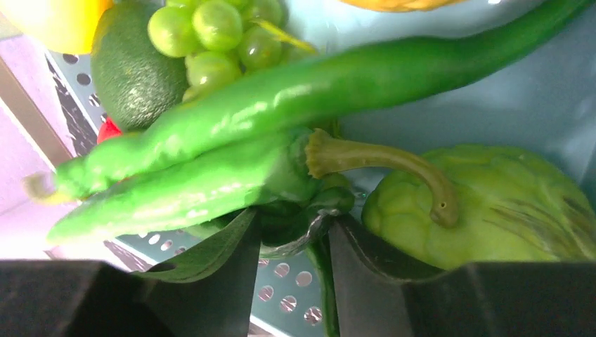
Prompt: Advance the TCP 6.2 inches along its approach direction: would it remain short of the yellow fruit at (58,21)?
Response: No

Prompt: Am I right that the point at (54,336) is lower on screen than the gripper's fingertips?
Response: Yes.

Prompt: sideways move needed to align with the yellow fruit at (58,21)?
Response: About 11.7 centimetres left.

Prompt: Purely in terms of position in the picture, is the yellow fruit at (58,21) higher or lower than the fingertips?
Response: In the picture, the yellow fruit at (58,21) appears higher than the fingertips.

